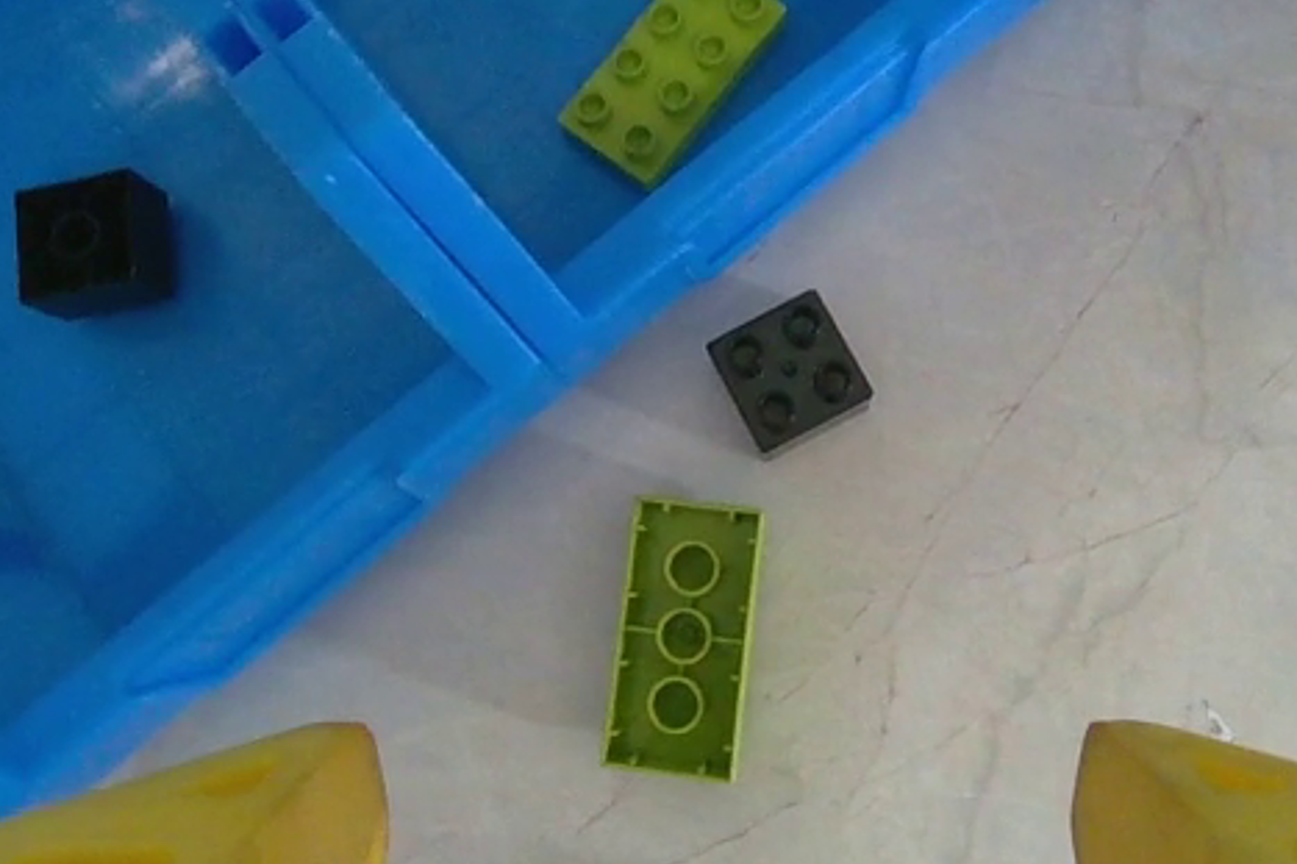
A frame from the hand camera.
Horizontal position check: is the blue tray at column 542, row 326 right or left of the black brick at column 790, row 373 in the image?
Left.

In this photo, which way must the black brick at column 790, row 373 travel vertically to reach the lime-green brick at column 684, row 637: up or down?
Down.

if the fingers only open to 10 mm, is the black brick at column 790, row 373 too wide for them?
Yes.

The lime-green brick at column 684, row 637 needs to end up where the blue tray at column 542, row 326 is; how far left/right, up/down and forward/back should it go by the camera's axes? Report lengths in mm. No need to be exact.
Left by 29 mm, then up by 73 mm, then back by 28 mm.

